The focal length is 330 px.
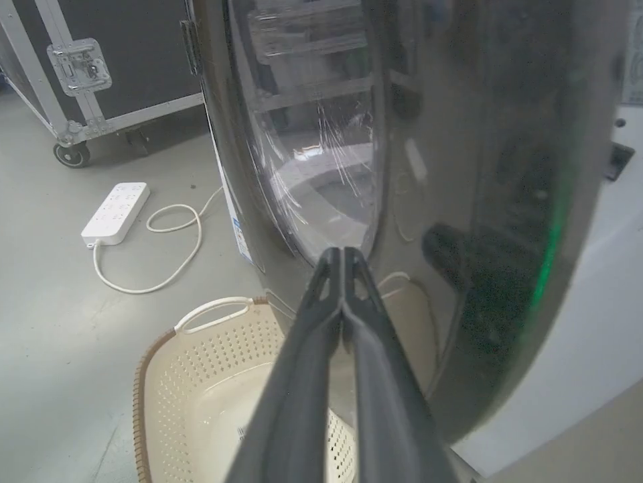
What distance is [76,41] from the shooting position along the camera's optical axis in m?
0.831

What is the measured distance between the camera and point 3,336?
2.113 feet

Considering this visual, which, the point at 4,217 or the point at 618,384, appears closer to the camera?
the point at 618,384

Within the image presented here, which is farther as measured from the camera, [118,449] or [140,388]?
[118,449]

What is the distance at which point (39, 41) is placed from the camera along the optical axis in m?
0.778

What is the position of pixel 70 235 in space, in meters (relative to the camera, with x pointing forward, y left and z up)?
(0.868, 0.661, 0.015)

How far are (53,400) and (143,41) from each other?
0.933 meters

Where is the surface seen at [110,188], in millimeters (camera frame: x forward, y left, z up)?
(1027, 658, 166)

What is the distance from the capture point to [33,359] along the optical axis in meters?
0.610

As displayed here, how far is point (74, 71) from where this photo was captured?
86.0 cm

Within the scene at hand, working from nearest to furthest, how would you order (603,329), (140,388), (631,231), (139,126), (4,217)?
(631,231) < (603,329) < (140,388) < (4,217) < (139,126)

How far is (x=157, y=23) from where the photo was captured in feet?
3.085

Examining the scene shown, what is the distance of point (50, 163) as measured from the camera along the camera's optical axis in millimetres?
1155

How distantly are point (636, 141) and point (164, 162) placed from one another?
1.230m

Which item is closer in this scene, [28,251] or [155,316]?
[155,316]

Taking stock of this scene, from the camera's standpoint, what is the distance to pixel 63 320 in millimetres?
673

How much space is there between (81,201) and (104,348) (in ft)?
1.863

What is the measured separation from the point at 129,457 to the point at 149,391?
0.158m

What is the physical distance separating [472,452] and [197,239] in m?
0.728

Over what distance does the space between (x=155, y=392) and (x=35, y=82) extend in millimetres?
873

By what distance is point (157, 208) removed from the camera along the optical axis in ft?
3.115

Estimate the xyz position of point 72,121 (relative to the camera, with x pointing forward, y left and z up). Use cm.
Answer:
(91.8, 70.1, 33.9)

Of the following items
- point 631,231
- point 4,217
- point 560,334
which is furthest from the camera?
point 4,217
